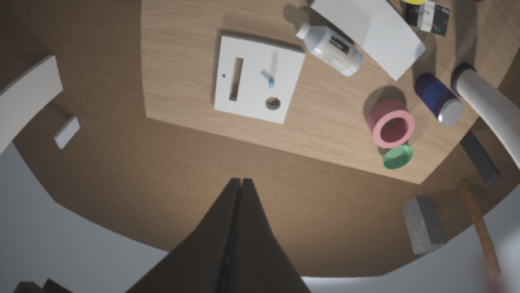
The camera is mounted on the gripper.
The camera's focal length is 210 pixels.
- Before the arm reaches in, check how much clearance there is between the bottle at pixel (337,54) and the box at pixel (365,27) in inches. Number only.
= 0.3
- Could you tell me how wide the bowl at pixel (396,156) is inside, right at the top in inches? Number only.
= 3.7
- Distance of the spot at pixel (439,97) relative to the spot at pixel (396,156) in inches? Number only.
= 10.6
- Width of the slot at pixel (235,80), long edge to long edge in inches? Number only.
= 0.7
